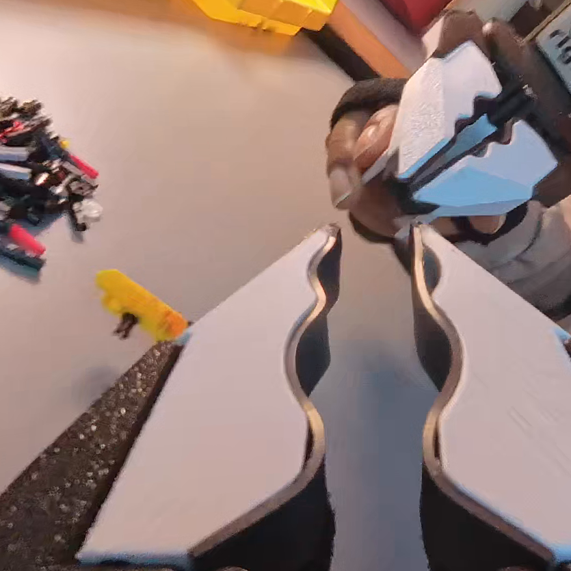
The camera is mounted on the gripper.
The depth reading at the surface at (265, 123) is 45cm.
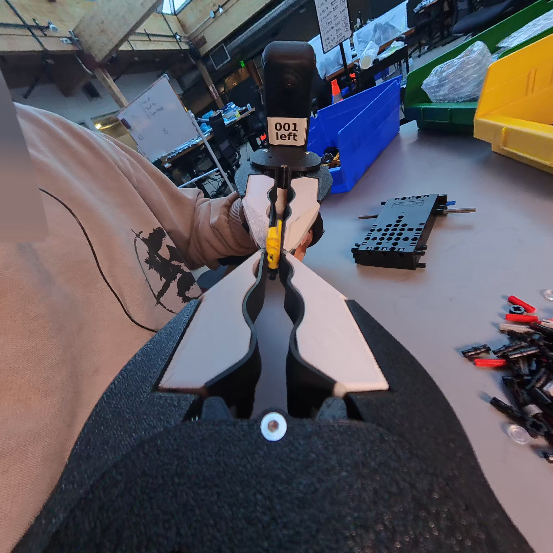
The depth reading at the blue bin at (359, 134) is 40cm.
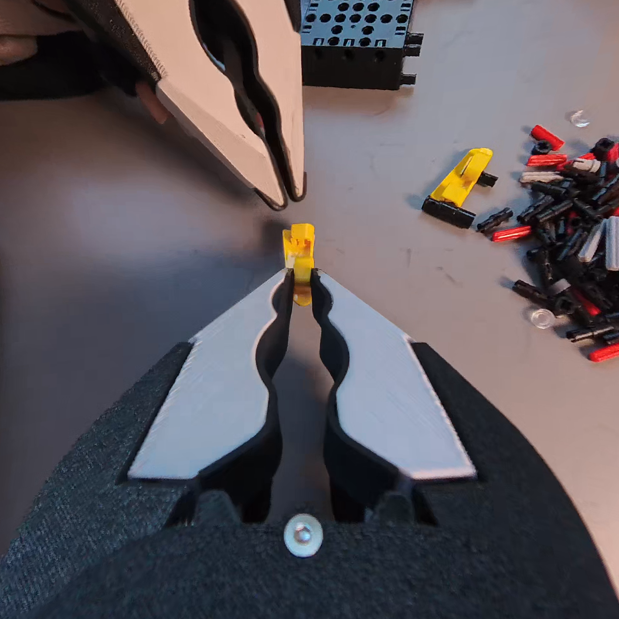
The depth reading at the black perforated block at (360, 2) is 19cm.
